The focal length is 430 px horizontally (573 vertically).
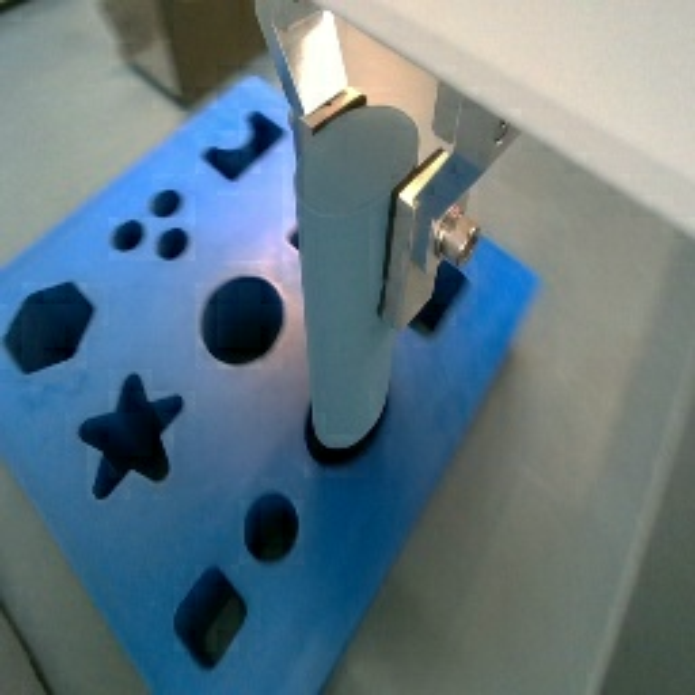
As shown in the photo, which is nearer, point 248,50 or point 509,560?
point 509,560

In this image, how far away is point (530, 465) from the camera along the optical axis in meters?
0.242

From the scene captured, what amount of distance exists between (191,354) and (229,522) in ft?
0.220

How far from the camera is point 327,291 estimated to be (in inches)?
4.83

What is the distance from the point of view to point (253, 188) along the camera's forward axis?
0.258 m

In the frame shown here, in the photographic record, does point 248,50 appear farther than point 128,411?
Yes

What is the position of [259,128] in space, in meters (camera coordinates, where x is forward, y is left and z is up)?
(0.296, 0.056, 0.116)

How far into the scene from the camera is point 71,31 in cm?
41.7

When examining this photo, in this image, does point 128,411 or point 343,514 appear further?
point 128,411

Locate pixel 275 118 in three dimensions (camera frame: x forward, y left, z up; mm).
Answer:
(288, 43, 119)

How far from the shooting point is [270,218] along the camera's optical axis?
248 millimetres

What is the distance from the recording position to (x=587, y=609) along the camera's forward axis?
21.1cm

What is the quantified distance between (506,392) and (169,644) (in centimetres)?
20.6

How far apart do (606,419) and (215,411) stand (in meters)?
0.228

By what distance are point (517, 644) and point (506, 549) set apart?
3.4 cm

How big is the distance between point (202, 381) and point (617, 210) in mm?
327

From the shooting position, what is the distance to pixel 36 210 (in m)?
0.313

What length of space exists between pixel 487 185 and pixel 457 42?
0.955ft

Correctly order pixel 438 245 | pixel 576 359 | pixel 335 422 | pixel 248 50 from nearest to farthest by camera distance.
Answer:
pixel 438 245
pixel 335 422
pixel 576 359
pixel 248 50

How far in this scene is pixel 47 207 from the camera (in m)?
0.314

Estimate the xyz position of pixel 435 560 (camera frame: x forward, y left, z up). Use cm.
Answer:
(21.8, -5.0, -8.1)

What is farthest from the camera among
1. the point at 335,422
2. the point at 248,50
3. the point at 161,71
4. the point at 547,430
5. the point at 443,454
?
the point at 248,50

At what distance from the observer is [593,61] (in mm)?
64
